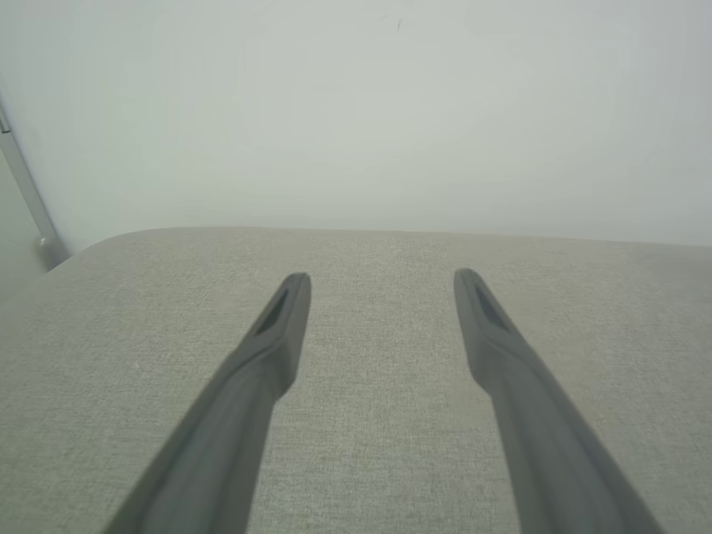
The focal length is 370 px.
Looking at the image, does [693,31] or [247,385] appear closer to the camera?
[247,385]

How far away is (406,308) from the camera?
1.091ft

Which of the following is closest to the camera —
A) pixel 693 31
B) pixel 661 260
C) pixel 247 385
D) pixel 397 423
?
pixel 247 385

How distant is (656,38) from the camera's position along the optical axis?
0.471m

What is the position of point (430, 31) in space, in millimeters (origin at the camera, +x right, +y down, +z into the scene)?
(107, -344, 508)

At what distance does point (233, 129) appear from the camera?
2.044ft

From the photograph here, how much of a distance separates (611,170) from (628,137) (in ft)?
0.195

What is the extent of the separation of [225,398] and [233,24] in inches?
24.42

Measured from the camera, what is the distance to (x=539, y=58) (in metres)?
0.506

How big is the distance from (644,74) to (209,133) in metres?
0.706

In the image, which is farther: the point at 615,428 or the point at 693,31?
the point at 693,31

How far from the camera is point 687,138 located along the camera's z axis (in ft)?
1.766

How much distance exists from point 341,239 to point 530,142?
14.53 inches

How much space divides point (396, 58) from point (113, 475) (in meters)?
0.568

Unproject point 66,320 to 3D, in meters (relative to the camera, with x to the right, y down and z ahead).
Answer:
(-0.254, 0.047, 0.346)

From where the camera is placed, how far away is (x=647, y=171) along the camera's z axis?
574mm

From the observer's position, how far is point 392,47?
526 mm

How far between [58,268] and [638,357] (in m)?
0.603

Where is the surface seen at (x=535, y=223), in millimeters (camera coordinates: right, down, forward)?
(333, -81, 644)

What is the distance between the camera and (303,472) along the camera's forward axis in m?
0.215

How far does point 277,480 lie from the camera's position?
212 millimetres

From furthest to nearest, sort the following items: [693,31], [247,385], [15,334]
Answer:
1. [693,31]
2. [15,334]
3. [247,385]

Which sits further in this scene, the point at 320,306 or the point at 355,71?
the point at 355,71
